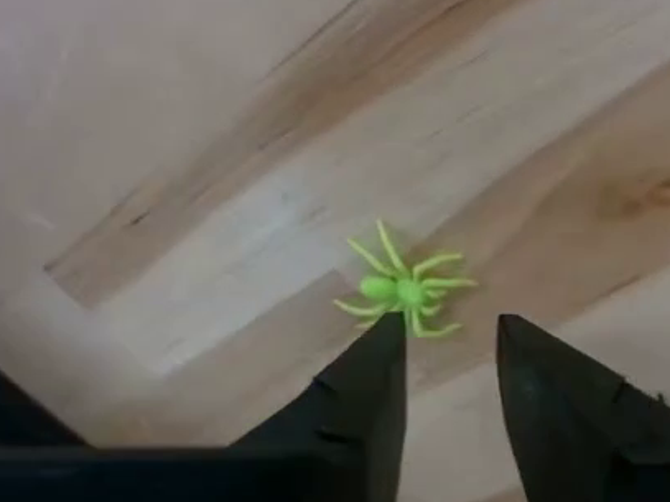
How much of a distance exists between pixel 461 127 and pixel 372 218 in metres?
0.029

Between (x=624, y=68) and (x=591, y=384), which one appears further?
(x=624, y=68)

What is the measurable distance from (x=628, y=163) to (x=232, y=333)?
10.6 centimetres

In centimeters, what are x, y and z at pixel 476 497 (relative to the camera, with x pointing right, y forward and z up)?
(4.3, 15.8, -7.5)

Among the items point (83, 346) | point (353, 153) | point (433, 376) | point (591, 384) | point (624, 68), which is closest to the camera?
point (591, 384)

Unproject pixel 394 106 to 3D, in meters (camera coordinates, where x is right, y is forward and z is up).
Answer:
(0.012, 0.109, 0.030)

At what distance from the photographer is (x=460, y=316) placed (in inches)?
5.07

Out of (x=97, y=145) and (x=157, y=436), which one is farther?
(x=157, y=436)

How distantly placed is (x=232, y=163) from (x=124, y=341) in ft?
0.221

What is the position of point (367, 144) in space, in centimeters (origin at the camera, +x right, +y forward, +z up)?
(0.7, 11.4, 2.3)

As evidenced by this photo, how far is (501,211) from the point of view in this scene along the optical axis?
11.4 cm

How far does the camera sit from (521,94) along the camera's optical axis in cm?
10.1

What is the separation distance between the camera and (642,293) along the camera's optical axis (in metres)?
0.114

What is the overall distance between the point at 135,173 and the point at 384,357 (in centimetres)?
8.0

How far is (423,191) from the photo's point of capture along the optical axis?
0.116 m

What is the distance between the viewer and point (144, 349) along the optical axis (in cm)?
15.8

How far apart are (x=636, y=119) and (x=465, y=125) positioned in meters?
0.034

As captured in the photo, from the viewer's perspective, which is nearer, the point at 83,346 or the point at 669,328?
the point at 669,328

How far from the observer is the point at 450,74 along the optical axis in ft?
0.337

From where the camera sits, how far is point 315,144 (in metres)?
0.117

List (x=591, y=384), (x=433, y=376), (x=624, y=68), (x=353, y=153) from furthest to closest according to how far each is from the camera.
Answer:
1. (x=433, y=376)
2. (x=353, y=153)
3. (x=624, y=68)
4. (x=591, y=384)

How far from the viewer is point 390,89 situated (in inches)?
4.22

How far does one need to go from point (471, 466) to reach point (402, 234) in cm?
7.7
